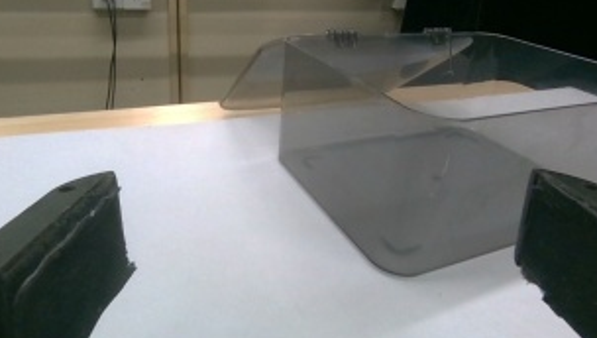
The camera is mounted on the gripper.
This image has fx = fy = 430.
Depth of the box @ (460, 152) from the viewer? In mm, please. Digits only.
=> 212
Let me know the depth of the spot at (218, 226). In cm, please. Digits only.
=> 26.8
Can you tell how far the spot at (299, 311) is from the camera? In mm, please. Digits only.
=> 217
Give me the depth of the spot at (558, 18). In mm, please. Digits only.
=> 1263
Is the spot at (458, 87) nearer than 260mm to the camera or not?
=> No
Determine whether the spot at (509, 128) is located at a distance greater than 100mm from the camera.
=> Yes
